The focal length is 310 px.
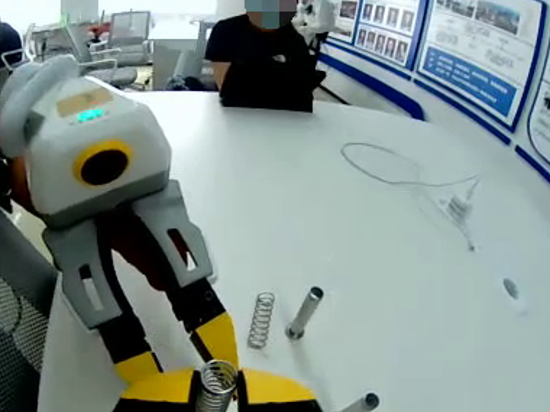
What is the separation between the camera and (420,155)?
687 millimetres

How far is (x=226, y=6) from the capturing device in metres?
3.784

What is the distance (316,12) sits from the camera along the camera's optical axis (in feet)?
6.466

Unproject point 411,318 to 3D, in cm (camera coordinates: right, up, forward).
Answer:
(15.0, -11.4, 28.5)

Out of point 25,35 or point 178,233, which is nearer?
point 178,233

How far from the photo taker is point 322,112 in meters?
0.771

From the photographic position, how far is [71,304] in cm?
12.3

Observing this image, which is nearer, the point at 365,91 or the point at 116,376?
the point at 116,376

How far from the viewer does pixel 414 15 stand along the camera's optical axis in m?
2.346

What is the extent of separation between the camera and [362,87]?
3382 millimetres

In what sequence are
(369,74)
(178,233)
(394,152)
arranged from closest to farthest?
(178,233) < (394,152) < (369,74)

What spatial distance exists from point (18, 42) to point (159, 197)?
4.109 m

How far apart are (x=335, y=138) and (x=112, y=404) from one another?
1.982 feet

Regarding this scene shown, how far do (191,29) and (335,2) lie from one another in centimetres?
235.0

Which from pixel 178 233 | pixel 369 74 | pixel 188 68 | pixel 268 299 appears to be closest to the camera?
pixel 178 233

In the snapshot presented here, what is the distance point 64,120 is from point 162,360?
0.184 metres

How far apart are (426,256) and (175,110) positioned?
547 mm

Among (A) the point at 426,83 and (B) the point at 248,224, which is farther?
(A) the point at 426,83

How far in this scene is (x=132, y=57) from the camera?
2.559 m

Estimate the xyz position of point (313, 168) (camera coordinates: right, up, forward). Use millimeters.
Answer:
(64, 62, 498)

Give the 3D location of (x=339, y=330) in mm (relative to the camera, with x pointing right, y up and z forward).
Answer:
(62, -111, 259)

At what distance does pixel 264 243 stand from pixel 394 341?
17.3 centimetres

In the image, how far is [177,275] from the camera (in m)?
0.151
